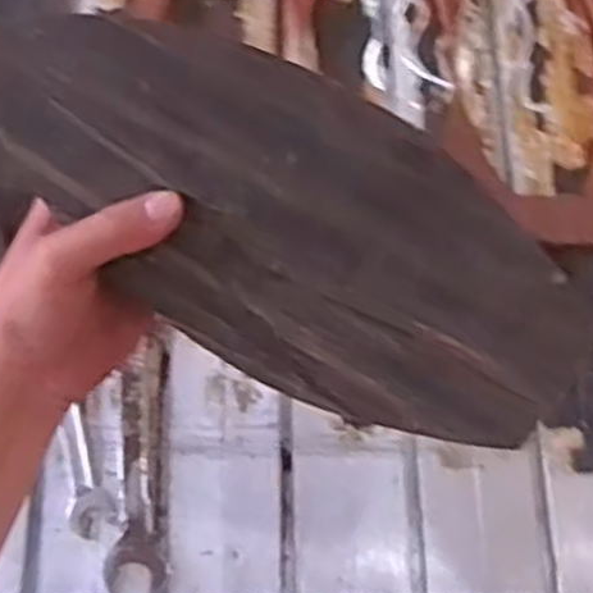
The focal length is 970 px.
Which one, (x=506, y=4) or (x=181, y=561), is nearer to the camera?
(x=181, y=561)

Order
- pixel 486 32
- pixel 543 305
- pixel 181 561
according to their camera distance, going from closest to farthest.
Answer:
pixel 543 305 → pixel 181 561 → pixel 486 32

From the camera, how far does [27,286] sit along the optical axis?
16.05 inches

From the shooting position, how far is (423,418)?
408 mm

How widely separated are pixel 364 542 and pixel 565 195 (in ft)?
1.134

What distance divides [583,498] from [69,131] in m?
0.549

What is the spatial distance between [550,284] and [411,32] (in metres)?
0.577

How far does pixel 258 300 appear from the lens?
1.340 ft

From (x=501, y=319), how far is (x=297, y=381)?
0.089 m

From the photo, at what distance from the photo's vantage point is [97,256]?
1.321ft

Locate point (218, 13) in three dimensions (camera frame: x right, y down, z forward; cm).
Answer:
(-7.6, -27.6, 92.5)

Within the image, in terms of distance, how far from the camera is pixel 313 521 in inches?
30.92

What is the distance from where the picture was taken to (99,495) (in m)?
0.784

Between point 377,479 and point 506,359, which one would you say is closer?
point 506,359

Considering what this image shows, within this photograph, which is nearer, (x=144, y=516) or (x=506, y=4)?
(x=144, y=516)

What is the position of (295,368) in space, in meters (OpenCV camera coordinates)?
(-0.001, 0.030, 0.415)

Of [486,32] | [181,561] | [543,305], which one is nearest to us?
[543,305]

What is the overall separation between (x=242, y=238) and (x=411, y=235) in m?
0.070

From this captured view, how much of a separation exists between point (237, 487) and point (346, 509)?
0.088 m

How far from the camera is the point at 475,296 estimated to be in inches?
15.76

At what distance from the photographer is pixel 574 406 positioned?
2.669 feet

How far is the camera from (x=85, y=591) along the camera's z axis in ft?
2.551

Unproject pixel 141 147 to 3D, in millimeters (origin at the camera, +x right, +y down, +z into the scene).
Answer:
(-67, -64, 413)
